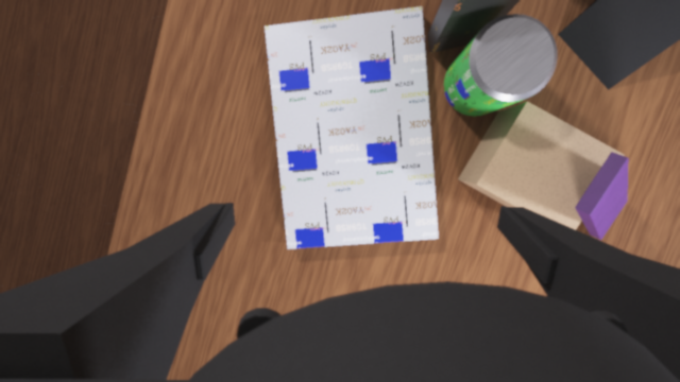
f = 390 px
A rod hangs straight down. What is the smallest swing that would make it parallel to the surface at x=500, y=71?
about 90°

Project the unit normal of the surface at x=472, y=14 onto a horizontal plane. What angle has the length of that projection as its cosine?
about 0°

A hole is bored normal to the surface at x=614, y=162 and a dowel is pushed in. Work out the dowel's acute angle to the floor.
about 55°

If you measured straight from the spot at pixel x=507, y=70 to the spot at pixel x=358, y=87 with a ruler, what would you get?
about 157 millimeters

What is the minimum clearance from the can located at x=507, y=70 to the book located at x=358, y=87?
about 19 millimeters

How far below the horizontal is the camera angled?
about 83°

